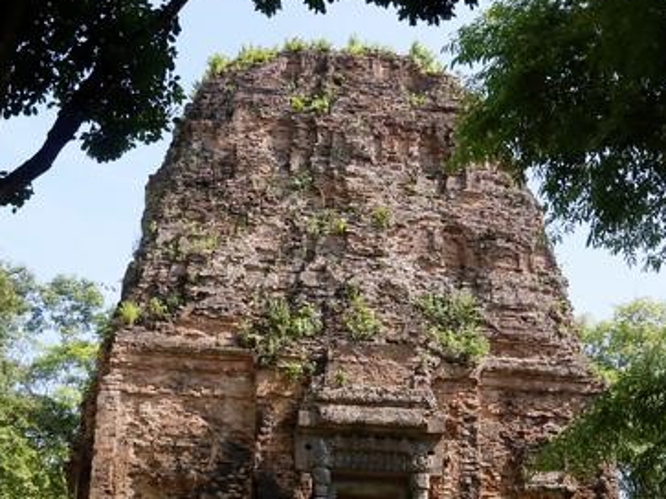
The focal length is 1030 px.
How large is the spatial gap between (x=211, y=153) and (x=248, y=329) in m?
3.84

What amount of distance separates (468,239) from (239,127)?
4762 mm

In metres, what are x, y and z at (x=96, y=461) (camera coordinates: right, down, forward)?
(-3.68, 3.30, 15.86)

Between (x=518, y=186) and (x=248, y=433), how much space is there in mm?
7073

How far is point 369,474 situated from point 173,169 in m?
6.80

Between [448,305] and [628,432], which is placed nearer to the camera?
[628,432]

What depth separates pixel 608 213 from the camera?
370 inches

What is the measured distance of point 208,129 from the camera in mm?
19610

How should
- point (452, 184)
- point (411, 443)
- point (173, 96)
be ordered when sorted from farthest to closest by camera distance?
point (452, 184) → point (411, 443) → point (173, 96)

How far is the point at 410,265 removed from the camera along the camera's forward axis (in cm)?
1867

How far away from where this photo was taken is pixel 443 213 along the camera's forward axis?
1935cm

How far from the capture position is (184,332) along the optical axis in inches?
669

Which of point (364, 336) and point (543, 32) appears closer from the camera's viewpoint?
point (543, 32)

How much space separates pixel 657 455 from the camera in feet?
30.6

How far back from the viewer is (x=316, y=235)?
61.1 feet

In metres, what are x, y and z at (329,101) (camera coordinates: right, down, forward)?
(-0.07, -2.82, 20.27)

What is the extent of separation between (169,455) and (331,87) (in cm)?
812

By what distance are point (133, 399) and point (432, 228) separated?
636 cm

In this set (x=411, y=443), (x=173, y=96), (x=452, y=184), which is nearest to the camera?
(x=173, y=96)

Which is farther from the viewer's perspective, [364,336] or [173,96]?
[364,336]

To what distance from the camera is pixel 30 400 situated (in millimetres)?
28506

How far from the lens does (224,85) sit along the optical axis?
2019 cm

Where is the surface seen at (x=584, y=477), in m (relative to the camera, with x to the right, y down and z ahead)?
(4.19, 3.80, 16.92)
